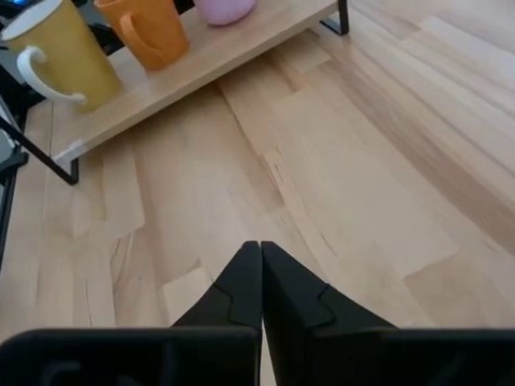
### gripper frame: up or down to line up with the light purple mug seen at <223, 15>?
The gripper should go up.

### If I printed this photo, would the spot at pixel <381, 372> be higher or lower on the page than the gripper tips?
The spot at pixel <381, 372> is lower in the photo.

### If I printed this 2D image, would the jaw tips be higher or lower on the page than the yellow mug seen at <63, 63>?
The jaw tips are lower in the 2D image.

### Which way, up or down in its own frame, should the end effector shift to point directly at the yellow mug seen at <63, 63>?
You'd move up.

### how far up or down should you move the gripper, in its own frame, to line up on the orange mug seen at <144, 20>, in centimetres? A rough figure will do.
You'd move 10 centimetres up.

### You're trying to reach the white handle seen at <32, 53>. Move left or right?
Easy: left.

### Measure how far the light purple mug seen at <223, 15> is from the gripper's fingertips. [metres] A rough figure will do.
I'd put it at 0.42 metres.

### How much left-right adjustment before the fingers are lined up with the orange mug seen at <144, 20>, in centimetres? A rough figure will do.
I'd say 11 centimetres to the left.

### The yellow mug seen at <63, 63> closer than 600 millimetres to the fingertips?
Yes.

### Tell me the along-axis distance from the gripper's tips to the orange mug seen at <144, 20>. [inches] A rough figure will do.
14 inches along the approach axis.

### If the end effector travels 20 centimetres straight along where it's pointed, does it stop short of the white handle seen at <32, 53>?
Yes.

